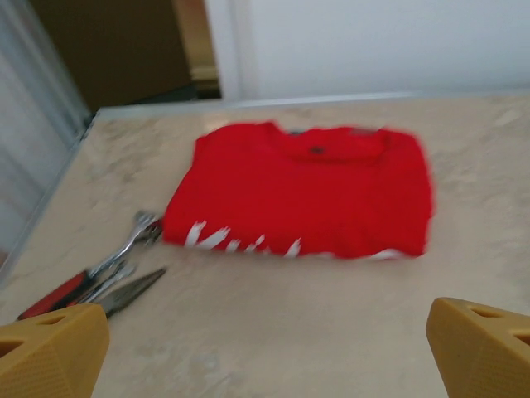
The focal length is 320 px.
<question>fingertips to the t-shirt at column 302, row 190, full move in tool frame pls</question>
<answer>Right by 4 centimetres, down by 6 centimetres and forward by 22 centimetres</answer>
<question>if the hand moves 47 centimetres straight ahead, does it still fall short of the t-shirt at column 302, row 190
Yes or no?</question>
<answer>No</answer>
